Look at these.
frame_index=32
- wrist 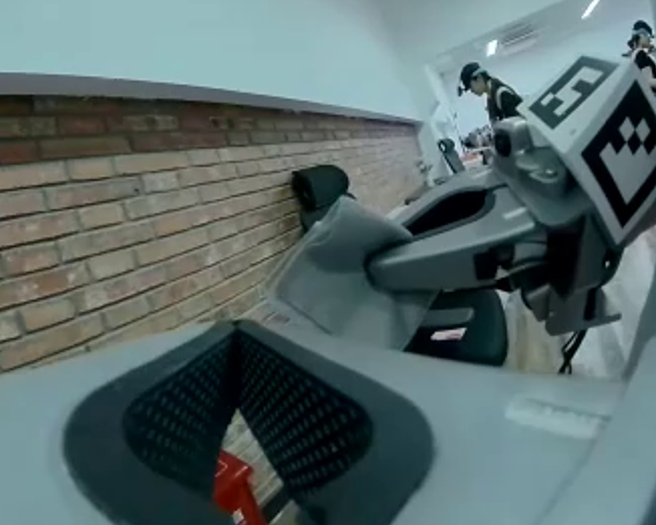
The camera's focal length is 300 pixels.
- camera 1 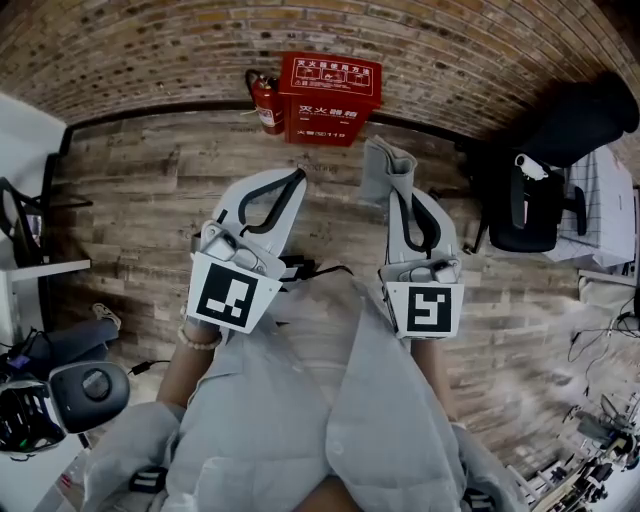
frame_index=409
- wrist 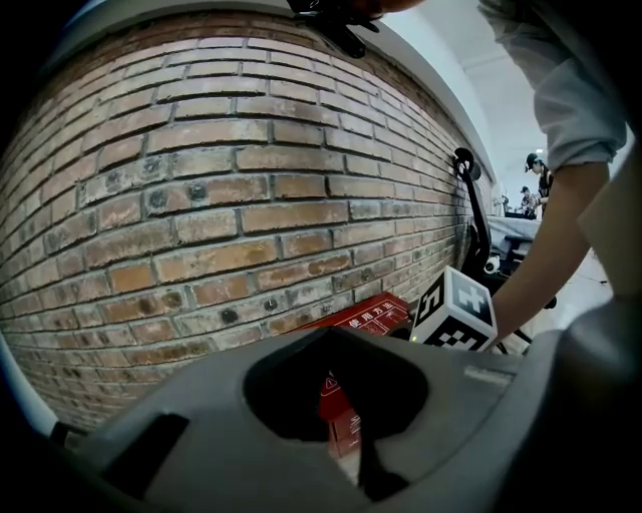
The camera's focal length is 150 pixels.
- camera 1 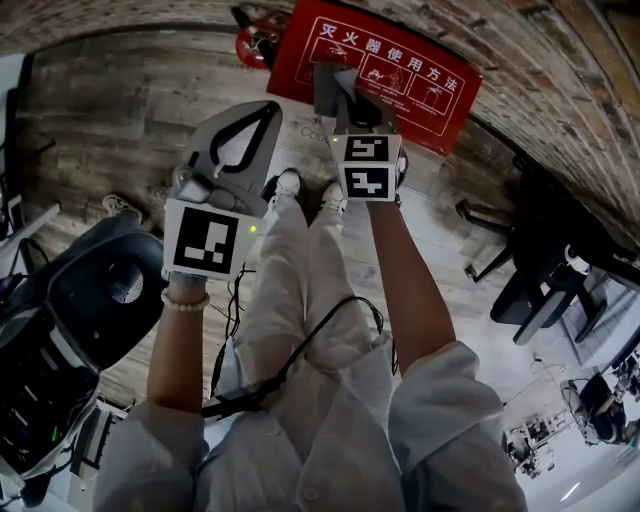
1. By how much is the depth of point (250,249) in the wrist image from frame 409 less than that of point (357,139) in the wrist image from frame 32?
163cm.
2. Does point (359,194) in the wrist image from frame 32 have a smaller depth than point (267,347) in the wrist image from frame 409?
No.
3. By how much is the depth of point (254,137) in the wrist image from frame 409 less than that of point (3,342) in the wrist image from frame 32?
15cm.
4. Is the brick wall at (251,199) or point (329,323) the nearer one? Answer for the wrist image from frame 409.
The brick wall at (251,199).
